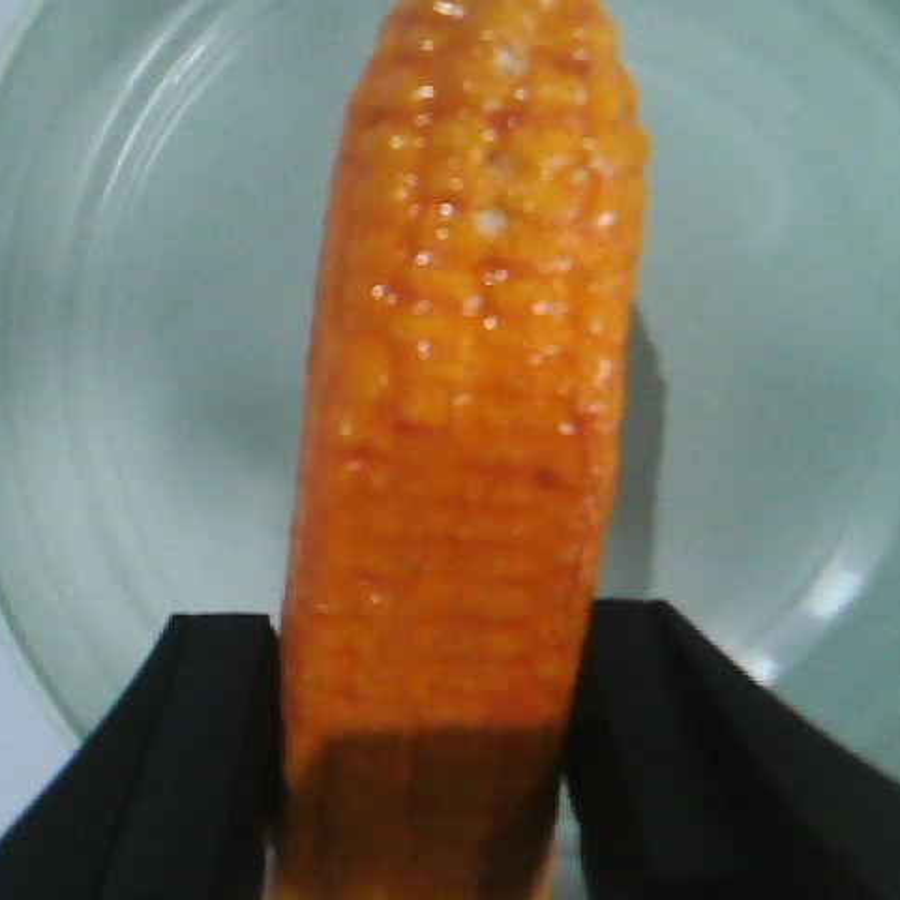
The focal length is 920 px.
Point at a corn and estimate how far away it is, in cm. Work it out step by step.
Position in the image: (460, 464)
Edges: (305, 436), (615, 468)
Apparent span = sqrt((615 - 305)^2 + (468 - 436)^2) = 312 px
Physical span: about 3.2 cm
Depth = focal length * physical span / apparent span = 920 * 3.2 / 312 = 9.4 cm
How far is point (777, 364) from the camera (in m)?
0.151
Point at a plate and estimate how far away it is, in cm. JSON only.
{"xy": [812, 486], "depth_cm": 15.2}
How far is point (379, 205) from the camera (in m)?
0.091
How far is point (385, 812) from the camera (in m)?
0.096
